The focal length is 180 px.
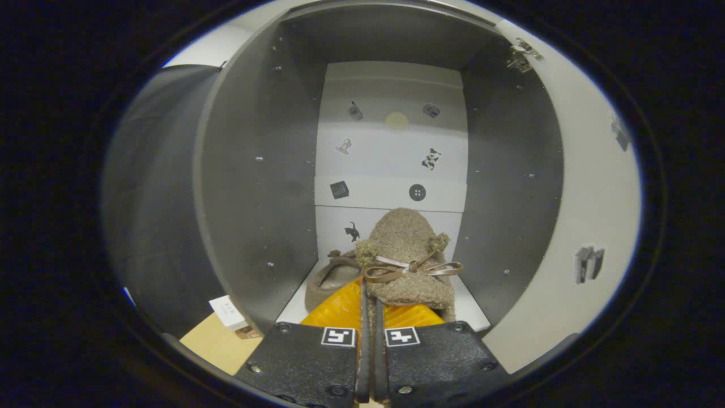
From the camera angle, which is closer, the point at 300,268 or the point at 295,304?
the point at 295,304

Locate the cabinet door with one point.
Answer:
(578,226)

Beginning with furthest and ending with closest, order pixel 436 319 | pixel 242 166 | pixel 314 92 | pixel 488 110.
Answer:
pixel 314 92, pixel 488 110, pixel 242 166, pixel 436 319

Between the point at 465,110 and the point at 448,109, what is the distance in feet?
0.17

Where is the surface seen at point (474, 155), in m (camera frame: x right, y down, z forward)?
(0.237, -0.129, 0.341)

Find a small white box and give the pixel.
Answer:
[228, 312]

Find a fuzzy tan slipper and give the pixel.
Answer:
(410,249)

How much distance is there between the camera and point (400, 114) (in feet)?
1.21

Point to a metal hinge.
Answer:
(520, 59)

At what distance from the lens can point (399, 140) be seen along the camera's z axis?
0.38 m

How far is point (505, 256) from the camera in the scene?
211 millimetres

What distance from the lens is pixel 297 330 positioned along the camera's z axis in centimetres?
6.1

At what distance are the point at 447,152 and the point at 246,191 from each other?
400mm

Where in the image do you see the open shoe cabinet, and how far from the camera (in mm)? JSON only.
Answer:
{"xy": [255, 187], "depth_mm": 197}

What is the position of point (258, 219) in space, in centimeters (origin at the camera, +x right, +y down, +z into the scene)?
(-14.3, 1.9, 20.8)

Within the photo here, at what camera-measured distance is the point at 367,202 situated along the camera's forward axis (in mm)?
410

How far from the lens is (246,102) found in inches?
5.55

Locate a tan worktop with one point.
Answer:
(212,343)

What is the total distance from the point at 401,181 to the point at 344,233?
19.3 centimetres

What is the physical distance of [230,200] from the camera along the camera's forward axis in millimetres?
155

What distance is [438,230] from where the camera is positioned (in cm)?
41.0

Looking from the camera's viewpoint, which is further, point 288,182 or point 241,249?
point 288,182

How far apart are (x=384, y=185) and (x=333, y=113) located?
0.771ft
